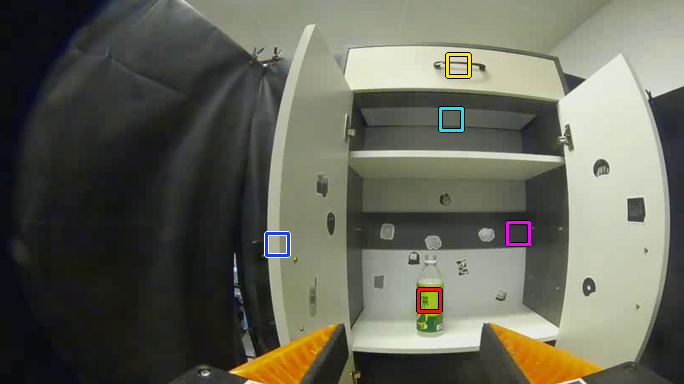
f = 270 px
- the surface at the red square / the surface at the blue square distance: 38.7cm
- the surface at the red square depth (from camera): 49.3cm
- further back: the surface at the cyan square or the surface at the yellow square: the surface at the cyan square
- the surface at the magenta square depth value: 63.2cm
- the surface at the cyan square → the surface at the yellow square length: 20.8cm
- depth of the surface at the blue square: 26.3cm
